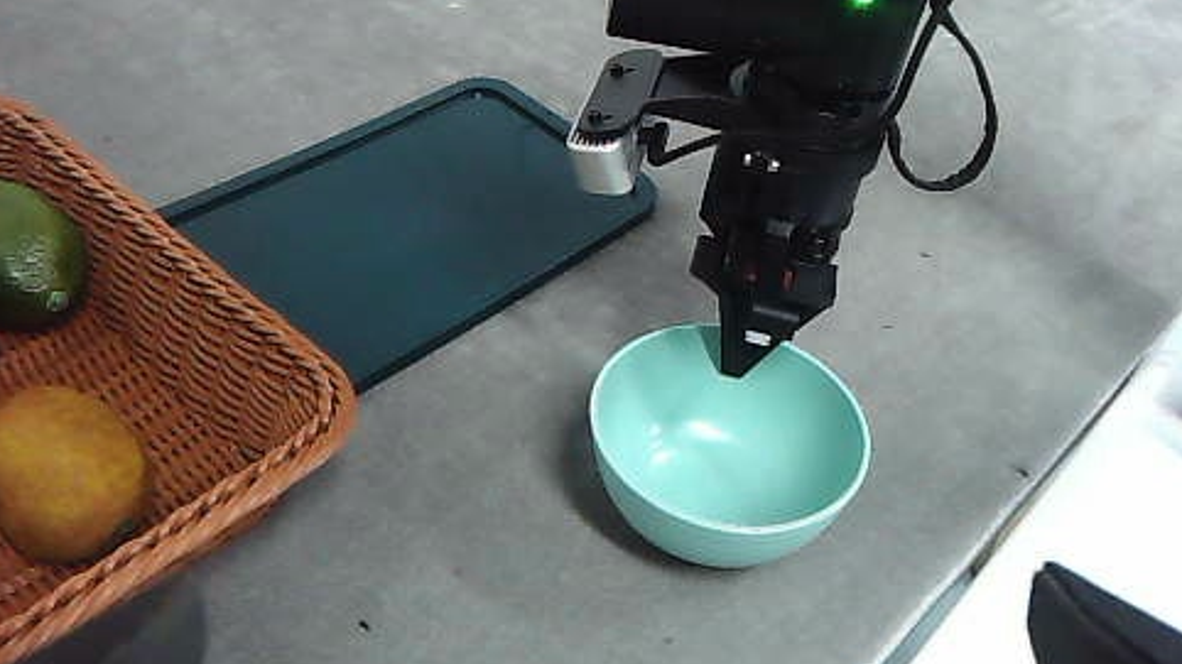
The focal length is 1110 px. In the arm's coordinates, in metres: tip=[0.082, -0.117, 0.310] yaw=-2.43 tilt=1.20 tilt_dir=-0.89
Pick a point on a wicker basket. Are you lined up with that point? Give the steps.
Wicker basket: at (190, 358)
Going straight down, the gripper lands: below the image
Offset right in the image: about -0.168 m
Offset up in the image: about 0.283 m
Image right, in the arm's axes = (cos(yaw), sin(yaw)) = (cos(-2.43), sin(-2.43)) = (-0.757, -0.653)
Image up, in the arm's axes = (-sin(yaw), cos(yaw)) = (0.653, -0.757)
Move = offset right * image right + offset up * image up = -0.168 * (-0.757, -0.653) + 0.283 * (0.653, -0.757) = (0.312, -0.105) m
Goal = tip + move = (0.082, -0.117) + (0.312, -0.105) = (0.394, -0.222) m
Length of the move = sqrt(0.312^2 + (-0.105)^2) = 0.329 m
Lined up (within 0.02 m)? 0.329 >= 0.02, so no
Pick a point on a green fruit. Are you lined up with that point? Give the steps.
Green fruit: at (6, 251)
Going straight down, the gripper lands: below the image
Offset right in the image: about -0.248 m
Offset up in the image: about 0.310 m
Image right, in the arm's axes = (cos(yaw), sin(yaw)) = (cos(-2.43), sin(-2.43)) = (-0.757, -0.653)
Image up, in the arm's axes = (-sin(yaw), cos(yaw)) = (0.653, -0.757)
Move = offset right * image right + offset up * image up = -0.248 * (-0.757, -0.653) + 0.310 * (0.653, -0.757) = (0.390, -0.073) m
Goal = tip + move = (0.082, -0.117) + (0.390, -0.073) = (0.472, -0.190) m
Length of the move = sqrt(0.390^2 + (-0.073)^2) = 0.397 m
Lined up (within 0.02 m)? 0.397 >= 0.02, so no
